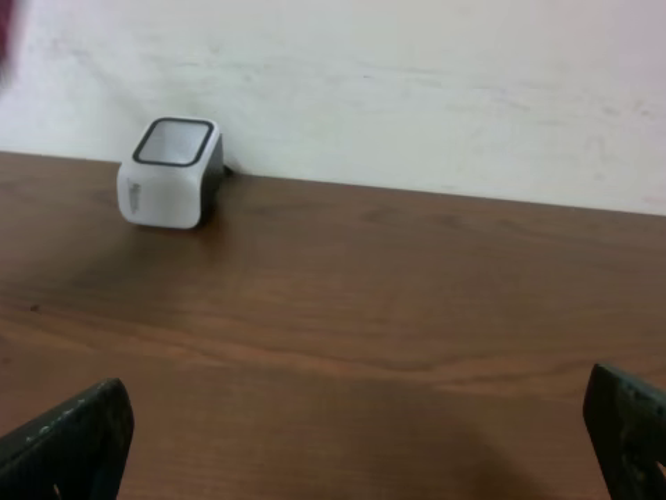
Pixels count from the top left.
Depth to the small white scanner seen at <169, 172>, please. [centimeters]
I'd say 46.0cm.
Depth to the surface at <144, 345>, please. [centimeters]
I'd say 34.2cm.
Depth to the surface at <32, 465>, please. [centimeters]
I'd say 6.9cm.
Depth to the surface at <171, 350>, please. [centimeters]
I'd say 33.8cm.
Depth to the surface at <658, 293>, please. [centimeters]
I'd say 43.2cm.
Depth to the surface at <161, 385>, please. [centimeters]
I'd say 31.0cm.
